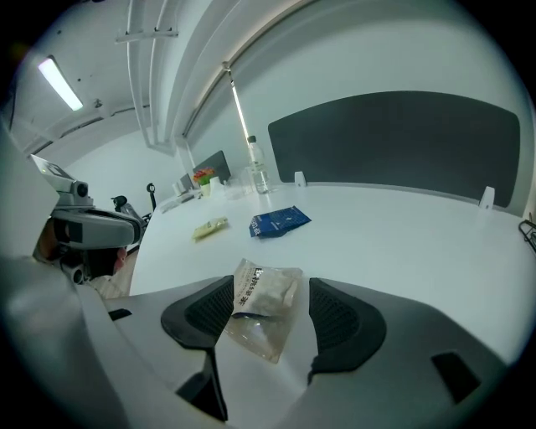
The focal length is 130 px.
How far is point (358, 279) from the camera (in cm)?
11.5
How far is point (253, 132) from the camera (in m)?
0.850
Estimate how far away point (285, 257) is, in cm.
17.7
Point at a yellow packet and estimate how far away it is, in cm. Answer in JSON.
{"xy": [209, 228], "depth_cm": 30.7}
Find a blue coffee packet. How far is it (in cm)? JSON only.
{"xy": [279, 220], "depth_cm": 25.4}
